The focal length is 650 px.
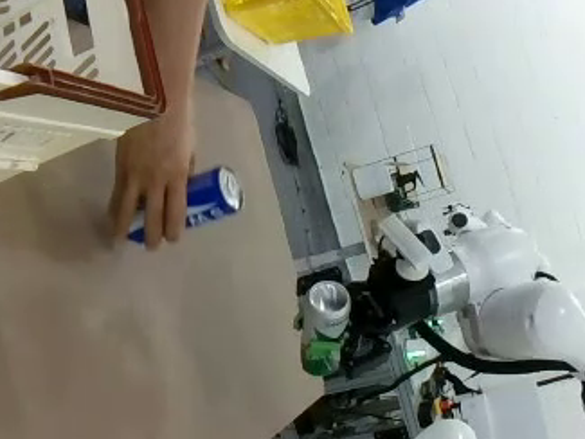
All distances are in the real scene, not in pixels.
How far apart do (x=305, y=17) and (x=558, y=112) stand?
3181 millimetres

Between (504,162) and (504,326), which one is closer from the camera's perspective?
(504,326)

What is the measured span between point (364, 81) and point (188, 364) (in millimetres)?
3866

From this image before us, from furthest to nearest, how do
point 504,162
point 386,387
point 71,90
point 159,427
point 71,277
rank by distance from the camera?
point 504,162, point 386,387, point 159,427, point 71,277, point 71,90

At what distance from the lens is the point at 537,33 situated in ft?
13.272

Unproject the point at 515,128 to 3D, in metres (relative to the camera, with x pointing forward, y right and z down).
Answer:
(4.151, 1.476, -0.623)

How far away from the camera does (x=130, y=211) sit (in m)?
0.696

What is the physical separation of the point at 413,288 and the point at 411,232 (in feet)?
0.211

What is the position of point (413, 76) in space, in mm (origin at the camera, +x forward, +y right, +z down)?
(4336, 816, -983)

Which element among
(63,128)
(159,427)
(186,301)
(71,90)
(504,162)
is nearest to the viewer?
(71,90)

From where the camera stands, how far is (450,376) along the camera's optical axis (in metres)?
2.750

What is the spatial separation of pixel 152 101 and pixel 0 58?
0.544 ft

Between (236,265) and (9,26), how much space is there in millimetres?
626

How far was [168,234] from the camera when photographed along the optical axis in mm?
704

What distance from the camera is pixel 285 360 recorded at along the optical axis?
117.4 centimetres

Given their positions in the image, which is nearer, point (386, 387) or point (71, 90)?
point (71, 90)

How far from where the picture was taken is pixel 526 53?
408.3cm

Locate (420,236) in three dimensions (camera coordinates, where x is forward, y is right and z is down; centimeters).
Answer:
(75.9, 15.1, 1.9)

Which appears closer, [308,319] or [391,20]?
[308,319]

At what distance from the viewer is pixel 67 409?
1.845 feet

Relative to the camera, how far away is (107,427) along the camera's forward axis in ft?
2.011

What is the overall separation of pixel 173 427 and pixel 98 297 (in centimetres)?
18.7

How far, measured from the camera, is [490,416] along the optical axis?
264.3 centimetres
